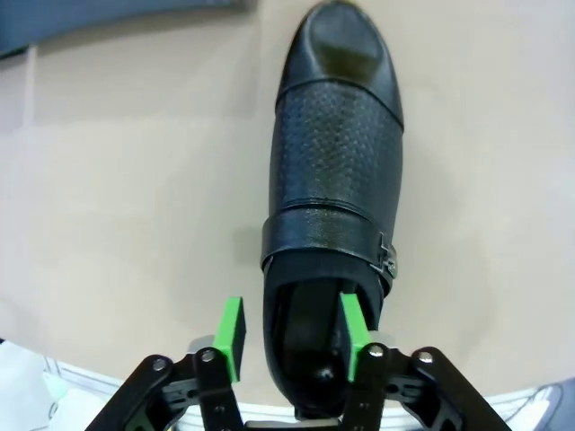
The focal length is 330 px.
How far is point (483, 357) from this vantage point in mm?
276

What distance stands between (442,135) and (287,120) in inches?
4.94

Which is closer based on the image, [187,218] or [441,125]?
[441,125]

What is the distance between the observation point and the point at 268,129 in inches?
9.06

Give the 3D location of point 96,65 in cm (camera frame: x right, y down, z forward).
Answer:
(-16.2, -13.2, 22.0)

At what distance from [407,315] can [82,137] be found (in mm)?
325

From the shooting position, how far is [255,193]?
0.244 m

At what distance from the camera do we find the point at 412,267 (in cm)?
25.3

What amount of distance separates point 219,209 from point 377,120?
13.5 centimetres

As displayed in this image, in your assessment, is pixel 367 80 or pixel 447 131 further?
pixel 447 131

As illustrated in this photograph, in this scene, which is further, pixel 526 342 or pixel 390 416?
pixel 390 416

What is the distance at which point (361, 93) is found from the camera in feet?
0.586

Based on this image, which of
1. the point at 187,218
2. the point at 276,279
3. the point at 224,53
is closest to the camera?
the point at 276,279

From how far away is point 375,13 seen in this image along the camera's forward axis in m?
0.201

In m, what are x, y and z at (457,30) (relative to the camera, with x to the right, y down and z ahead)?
(0.132, -0.150, 0.198)

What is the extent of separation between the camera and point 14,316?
0.988 feet

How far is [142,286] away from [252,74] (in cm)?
20.4

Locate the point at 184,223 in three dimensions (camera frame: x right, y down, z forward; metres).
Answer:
(-0.083, 0.001, 0.253)

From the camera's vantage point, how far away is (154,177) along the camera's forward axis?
0.244m

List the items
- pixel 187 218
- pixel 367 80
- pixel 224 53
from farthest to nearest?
pixel 187 218 > pixel 224 53 > pixel 367 80

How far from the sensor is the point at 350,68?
0.178m

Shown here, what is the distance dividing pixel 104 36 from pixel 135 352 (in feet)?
0.998

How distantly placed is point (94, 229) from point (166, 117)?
0.123 m
